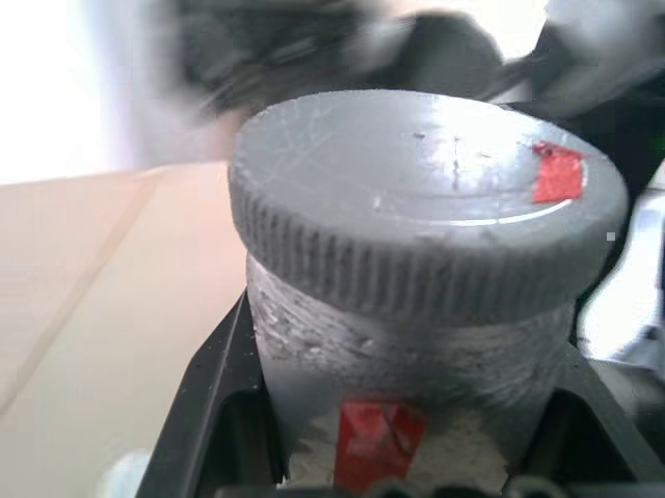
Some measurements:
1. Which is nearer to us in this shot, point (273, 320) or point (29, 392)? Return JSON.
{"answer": "point (273, 320)"}
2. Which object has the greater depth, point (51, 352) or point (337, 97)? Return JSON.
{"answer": "point (51, 352)"}
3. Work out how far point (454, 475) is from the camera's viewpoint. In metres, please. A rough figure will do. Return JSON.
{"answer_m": 0.06}
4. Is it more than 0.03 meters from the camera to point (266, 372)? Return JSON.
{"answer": true}
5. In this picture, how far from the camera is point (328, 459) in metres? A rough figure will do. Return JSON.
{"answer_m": 0.06}
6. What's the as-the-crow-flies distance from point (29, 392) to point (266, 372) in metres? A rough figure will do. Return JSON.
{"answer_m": 0.32}
